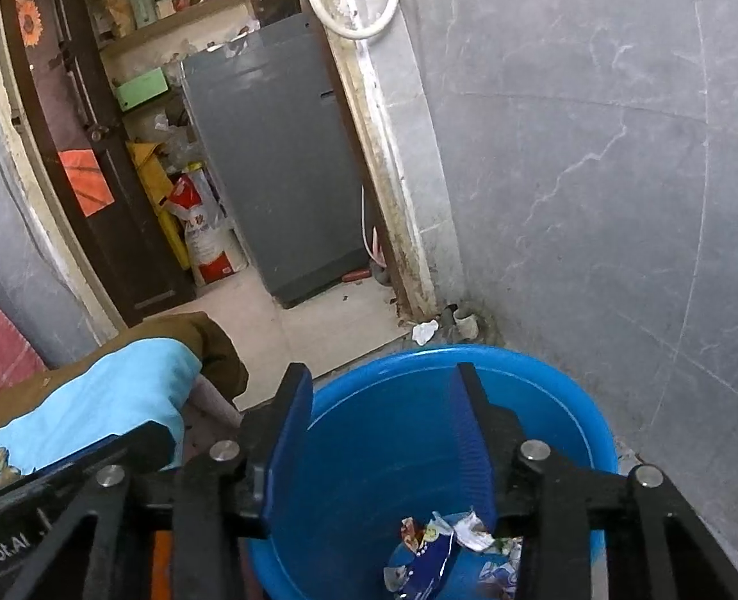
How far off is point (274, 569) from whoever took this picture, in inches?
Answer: 8.4 in
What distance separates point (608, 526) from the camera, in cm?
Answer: 6.4 cm
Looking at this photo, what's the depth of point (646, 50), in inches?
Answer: 10.5 in
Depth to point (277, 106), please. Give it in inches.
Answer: 39.5 in
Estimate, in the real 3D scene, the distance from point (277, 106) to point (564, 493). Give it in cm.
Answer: 114.9 cm
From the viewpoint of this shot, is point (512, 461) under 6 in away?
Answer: Yes
